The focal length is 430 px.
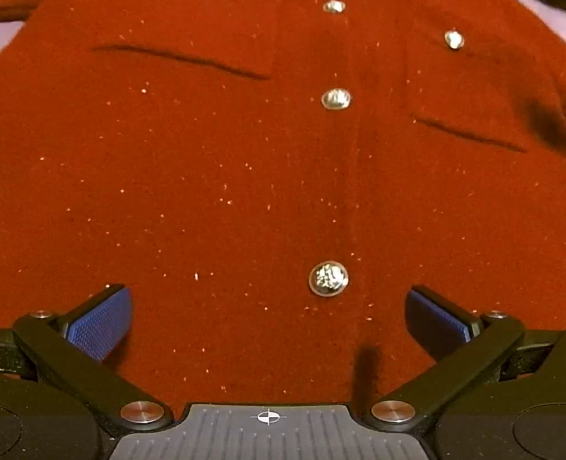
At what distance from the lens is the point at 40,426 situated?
5.4cm

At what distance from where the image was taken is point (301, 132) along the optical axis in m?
0.228

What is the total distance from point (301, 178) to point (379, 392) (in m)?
0.110

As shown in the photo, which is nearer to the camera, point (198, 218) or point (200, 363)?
point (200, 363)

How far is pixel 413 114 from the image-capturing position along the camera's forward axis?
262mm

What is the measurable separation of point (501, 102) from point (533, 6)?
318 mm

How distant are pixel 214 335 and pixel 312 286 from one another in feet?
0.156

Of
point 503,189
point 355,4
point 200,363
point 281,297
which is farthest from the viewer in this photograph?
point 355,4

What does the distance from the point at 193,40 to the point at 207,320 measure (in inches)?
6.95

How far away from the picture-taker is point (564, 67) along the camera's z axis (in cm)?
34.1

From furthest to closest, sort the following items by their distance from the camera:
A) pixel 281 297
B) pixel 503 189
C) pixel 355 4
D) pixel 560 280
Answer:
pixel 355 4, pixel 503 189, pixel 560 280, pixel 281 297

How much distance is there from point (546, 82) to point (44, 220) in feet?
1.280

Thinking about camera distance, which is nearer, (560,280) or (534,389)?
(534,389)

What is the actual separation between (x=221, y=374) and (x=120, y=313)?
0.051 metres

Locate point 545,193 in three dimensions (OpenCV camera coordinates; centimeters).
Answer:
(18.7, -2.2, 25.9)

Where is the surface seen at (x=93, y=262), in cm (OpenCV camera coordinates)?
(-8.0, 1.5, 16.7)

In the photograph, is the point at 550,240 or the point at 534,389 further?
the point at 550,240

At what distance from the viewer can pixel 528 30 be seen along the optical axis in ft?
1.180

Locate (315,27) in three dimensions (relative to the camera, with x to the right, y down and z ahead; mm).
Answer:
(25, -147, 283)

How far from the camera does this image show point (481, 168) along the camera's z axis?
0.255 m

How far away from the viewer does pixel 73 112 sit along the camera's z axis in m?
0.199

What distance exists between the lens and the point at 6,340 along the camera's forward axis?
8.3 centimetres

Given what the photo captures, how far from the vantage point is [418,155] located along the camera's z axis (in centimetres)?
24.4
